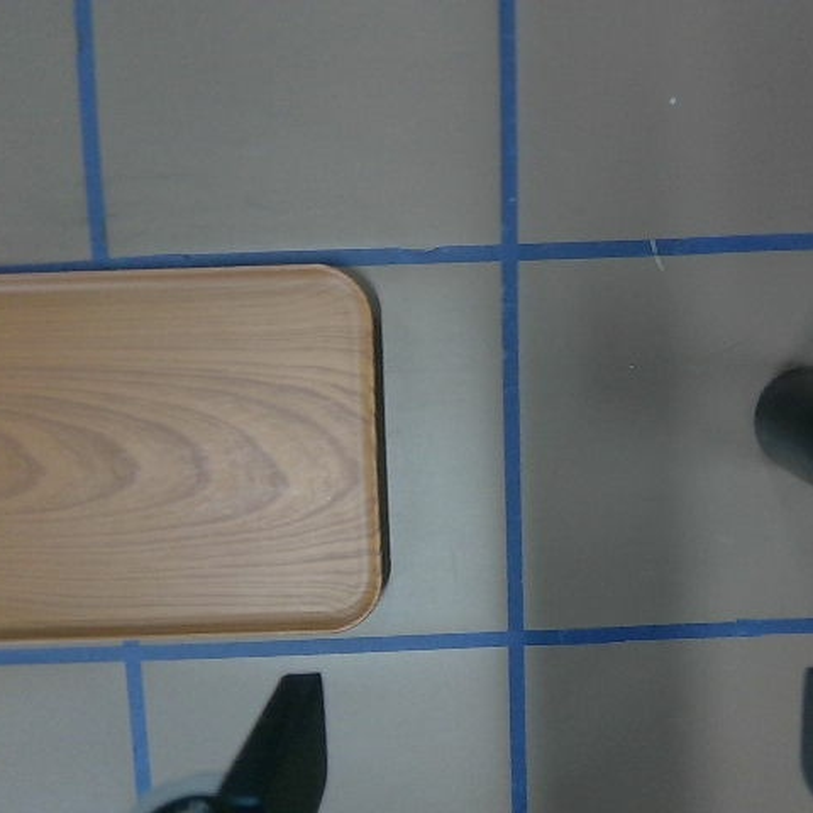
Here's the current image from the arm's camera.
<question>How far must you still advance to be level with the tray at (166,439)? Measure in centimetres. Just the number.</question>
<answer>32.0</answer>
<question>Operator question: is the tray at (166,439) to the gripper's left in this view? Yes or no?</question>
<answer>Yes.</answer>
